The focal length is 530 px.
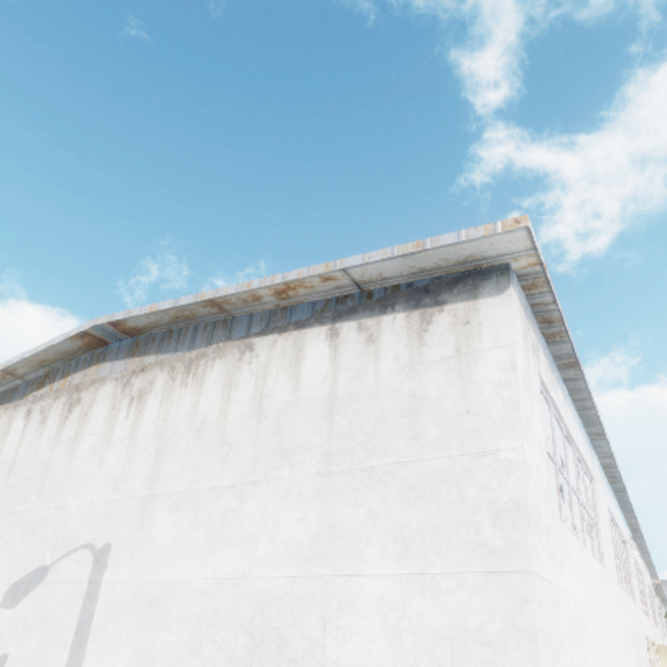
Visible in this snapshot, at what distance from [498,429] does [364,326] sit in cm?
276

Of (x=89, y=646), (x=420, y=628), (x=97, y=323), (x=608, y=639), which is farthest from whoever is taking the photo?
(x=97, y=323)

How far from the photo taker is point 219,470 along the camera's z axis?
26.7 feet

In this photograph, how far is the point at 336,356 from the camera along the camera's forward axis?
8009 mm

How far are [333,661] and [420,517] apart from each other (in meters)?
1.91

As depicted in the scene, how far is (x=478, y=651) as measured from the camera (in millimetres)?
4858

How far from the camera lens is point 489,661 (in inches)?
187

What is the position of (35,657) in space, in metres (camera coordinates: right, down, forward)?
(-4.76, 5.21, 8.29)

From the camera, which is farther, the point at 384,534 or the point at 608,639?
the point at 608,639

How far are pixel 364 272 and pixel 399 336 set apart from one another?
1139 millimetres

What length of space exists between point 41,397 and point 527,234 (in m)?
10.8

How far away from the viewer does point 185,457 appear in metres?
8.73

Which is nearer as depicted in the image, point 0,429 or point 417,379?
point 417,379

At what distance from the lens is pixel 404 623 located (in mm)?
5409

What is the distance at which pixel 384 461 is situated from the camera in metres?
6.61

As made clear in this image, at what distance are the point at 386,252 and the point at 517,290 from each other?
6.32 ft

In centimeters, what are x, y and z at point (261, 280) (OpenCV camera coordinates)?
(-114, -81, 894)

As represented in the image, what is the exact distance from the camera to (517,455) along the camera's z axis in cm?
569

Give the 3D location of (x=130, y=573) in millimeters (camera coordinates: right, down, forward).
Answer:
(-3124, 3744, 8066)

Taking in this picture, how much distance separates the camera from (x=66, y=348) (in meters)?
11.9

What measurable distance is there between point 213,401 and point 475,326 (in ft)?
15.1

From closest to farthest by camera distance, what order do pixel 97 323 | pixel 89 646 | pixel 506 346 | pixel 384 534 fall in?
1. pixel 384 534
2. pixel 506 346
3. pixel 89 646
4. pixel 97 323

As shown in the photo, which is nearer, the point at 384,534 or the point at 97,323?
the point at 384,534
